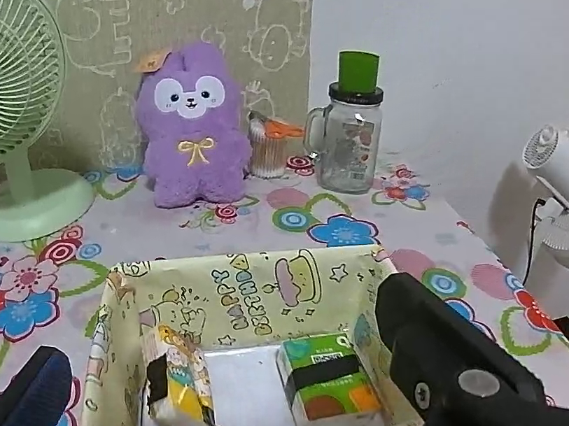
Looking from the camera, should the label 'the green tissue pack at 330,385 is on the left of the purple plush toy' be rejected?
yes
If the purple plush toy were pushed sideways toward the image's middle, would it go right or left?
right
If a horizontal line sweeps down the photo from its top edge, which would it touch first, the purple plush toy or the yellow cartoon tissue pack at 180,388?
the purple plush toy
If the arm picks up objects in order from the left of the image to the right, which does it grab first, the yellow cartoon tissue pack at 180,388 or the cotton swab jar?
the yellow cartoon tissue pack
